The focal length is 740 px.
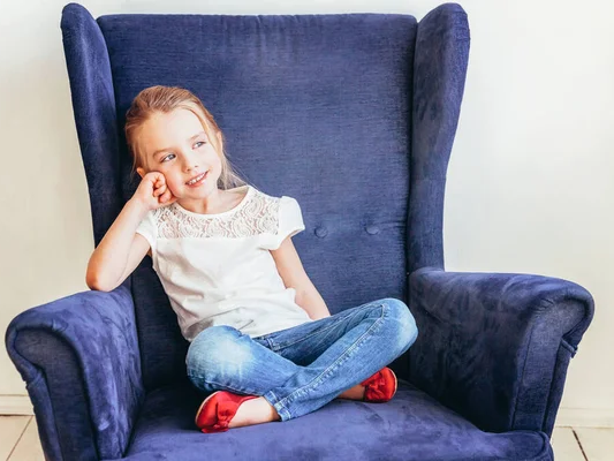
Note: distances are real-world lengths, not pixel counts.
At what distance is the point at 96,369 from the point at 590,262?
139 cm

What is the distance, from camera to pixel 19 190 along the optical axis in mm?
2025

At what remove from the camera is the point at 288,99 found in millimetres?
1746

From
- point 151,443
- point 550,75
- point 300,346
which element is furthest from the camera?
point 550,75

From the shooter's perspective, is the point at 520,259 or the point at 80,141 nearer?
the point at 80,141

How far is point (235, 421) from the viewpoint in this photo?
1324 mm

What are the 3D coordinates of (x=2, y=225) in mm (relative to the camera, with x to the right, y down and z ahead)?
(-840, -14, 2050)

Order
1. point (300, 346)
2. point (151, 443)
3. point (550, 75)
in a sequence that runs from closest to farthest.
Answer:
point (151, 443) < point (300, 346) < point (550, 75)

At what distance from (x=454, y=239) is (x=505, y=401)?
772 mm

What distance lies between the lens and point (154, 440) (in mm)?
1291

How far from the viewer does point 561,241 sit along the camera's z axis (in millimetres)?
2030

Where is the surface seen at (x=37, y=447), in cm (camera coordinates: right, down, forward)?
(-71, 57, 196)

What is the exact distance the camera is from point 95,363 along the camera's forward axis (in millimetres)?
1240

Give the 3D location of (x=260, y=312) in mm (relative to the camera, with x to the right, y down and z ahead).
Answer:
(-98, 175, 1579)

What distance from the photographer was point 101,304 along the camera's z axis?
4.62 ft

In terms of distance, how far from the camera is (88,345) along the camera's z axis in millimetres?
1238

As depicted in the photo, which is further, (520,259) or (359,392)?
(520,259)

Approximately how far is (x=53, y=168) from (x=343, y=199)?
0.82 m

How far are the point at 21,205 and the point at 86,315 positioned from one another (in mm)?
860

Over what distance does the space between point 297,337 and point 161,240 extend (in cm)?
36

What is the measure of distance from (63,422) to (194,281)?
0.44 m

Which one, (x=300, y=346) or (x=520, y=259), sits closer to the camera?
(x=300, y=346)

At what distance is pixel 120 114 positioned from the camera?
1.71 metres
